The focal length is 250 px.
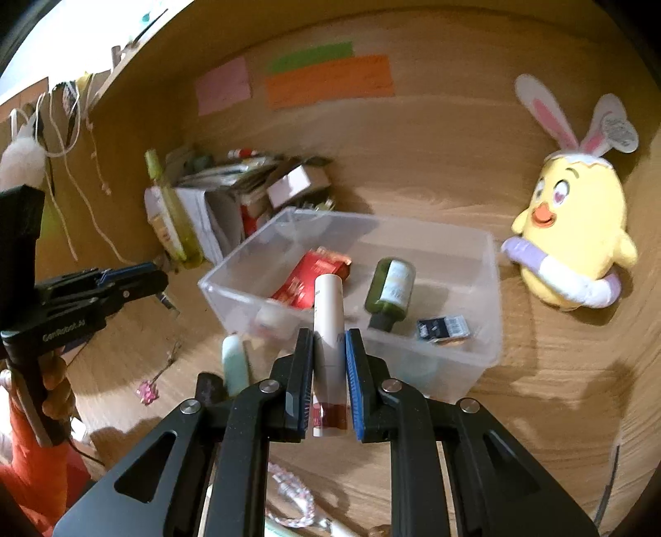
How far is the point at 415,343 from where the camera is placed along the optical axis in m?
0.146

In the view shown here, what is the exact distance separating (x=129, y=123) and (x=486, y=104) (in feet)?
2.017

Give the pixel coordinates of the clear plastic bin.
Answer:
(479,343)

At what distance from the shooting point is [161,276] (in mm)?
166

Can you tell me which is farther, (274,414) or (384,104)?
(384,104)

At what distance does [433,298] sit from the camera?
0.268m

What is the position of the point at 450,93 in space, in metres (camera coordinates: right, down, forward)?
(0.161, -0.232, 0.238)

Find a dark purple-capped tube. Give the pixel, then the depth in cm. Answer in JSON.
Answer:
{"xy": [209, 390], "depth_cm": 18.9}

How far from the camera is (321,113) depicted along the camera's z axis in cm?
33.2

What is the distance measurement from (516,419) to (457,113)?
0.348 metres

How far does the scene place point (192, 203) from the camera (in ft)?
1.104

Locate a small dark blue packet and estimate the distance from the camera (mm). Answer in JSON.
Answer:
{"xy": [443, 329], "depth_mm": 220}

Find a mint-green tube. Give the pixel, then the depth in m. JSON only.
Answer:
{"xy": [234, 364], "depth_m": 0.226}

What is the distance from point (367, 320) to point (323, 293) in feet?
0.455

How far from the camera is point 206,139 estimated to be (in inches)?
17.40

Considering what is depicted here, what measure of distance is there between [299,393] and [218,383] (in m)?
0.167

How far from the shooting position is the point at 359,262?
330mm

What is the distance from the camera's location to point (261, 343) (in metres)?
0.258

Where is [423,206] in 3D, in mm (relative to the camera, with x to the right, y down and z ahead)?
(148, -103, 358)

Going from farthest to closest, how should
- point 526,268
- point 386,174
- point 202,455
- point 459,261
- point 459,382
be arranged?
point 386,174 → point 459,261 → point 526,268 → point 459,382 → point 202,455
